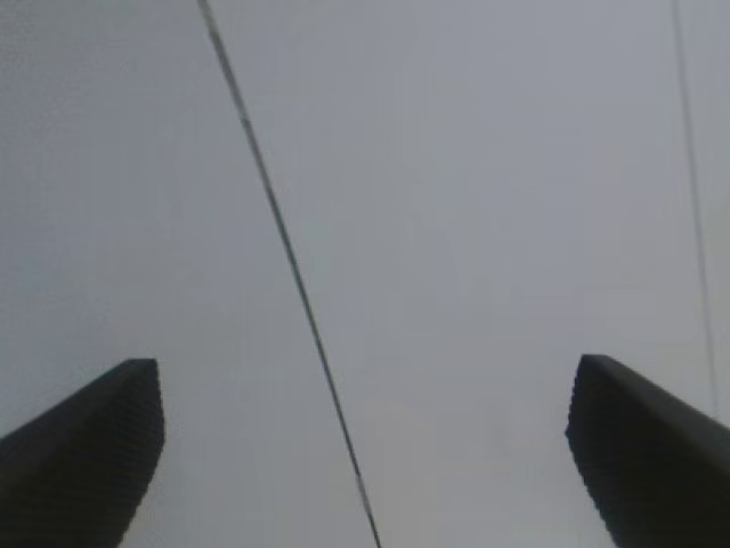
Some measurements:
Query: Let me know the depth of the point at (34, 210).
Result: 37.6 centimetres
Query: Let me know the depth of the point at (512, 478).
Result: 54.3 centimetres
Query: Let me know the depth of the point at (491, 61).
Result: 44.3 centimetres
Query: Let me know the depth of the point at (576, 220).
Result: 50.0 centimetres
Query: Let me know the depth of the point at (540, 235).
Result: 49.3 centimetres
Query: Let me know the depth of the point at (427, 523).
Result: 52.7 centimetres
